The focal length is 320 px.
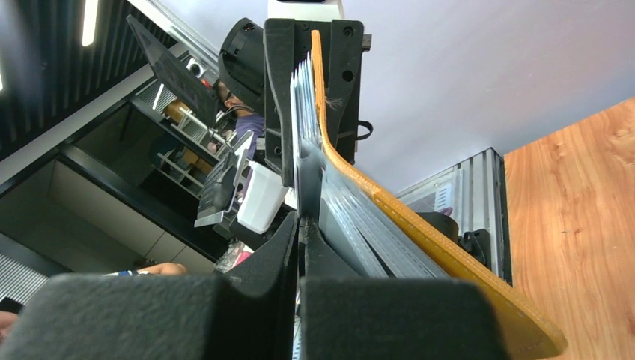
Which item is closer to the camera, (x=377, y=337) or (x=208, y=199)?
(x=377, y=337)

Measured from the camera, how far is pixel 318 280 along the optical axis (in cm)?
3.4

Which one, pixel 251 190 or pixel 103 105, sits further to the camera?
pixel 103 105

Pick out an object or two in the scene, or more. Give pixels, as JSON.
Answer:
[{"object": "thin pale credit card", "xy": [302, 127]}, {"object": "grey clear pockets", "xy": [352, 225]}, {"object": "tan cover", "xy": [419, 225]}]

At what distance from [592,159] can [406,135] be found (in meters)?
0.325

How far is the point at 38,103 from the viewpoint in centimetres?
305.7

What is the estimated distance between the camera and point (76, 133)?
11.731 feet

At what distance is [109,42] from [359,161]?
12.085ft

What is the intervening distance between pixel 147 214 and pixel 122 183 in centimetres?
46.2

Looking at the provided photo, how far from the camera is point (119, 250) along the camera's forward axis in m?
4.084

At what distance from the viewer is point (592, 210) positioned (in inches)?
16.43

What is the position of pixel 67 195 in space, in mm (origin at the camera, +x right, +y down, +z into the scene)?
(-2968, 208, 3823)

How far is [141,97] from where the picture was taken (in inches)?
157.25

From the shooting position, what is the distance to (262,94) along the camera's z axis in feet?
1.052

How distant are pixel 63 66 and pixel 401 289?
393.5cm

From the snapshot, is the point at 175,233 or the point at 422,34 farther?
the point at 175,233

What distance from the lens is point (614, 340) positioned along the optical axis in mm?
320

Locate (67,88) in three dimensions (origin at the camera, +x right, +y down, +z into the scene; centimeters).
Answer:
(-252.8, -91.9, 326.5)
